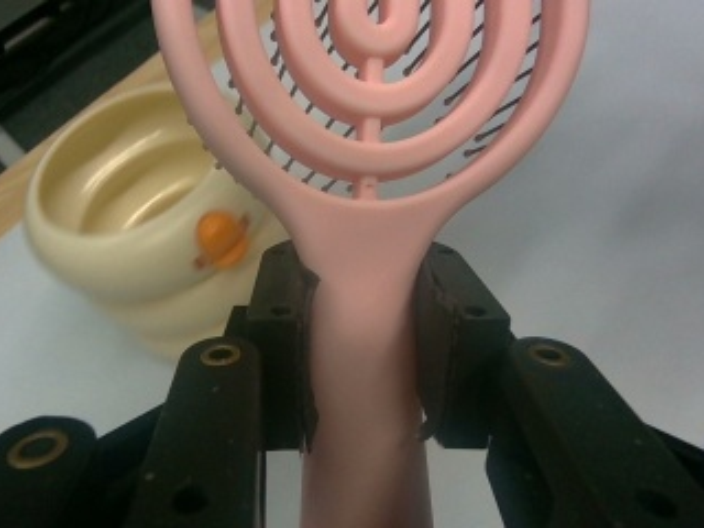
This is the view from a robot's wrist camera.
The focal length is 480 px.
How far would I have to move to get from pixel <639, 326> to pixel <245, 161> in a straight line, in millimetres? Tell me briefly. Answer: The 3D distance between pixel <639, 326> and pixel <245, 161> comes to 210 millimetres.
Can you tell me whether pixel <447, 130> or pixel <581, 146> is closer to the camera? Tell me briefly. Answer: The nearer to the camera, of pixel <447, 130> and pixel <581, 146>, is pixel <447, 130>.
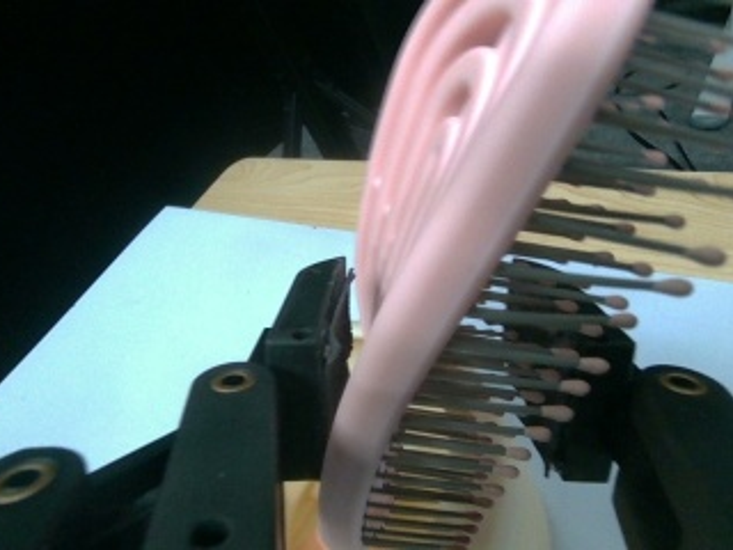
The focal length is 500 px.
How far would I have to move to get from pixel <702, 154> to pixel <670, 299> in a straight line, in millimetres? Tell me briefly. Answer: The 3D distance between pixel <702, 154> and pixel <670, 299> comes to 1066 millimetres.
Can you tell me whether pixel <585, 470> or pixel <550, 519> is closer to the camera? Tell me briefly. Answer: The nearer to the camera, of pixel <585, 470> and pixel <550, 519>, is pixel <585, 470>.
